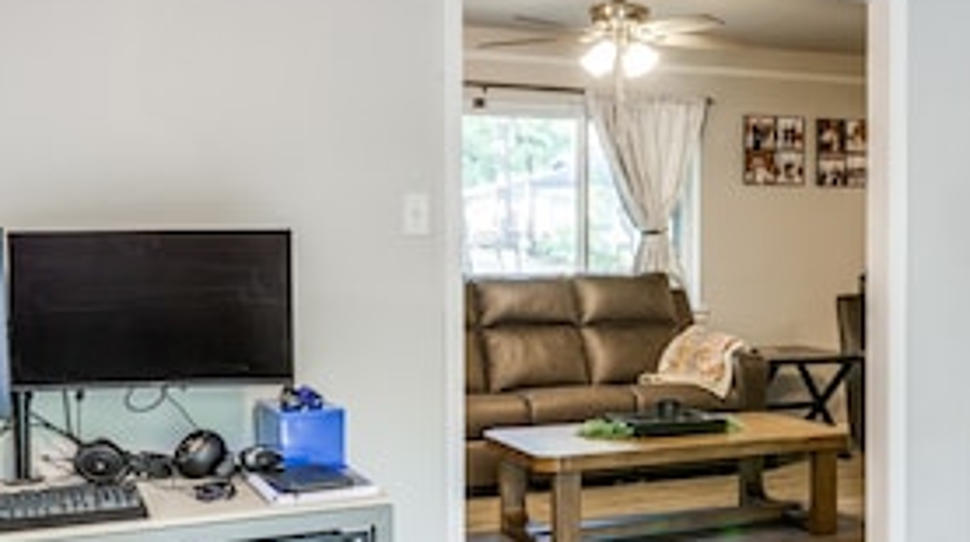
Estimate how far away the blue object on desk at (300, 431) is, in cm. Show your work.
Endpoints: (254, 435), (347, 435)
True size ≈ 21.5 cm
Apparent size = 347 - 254 = 93 px
Focal length ≈ 1300 px
Distance from the camera = focal length × true size / apparent size = 1300 × 21.5 / 93 = 300.5 cm
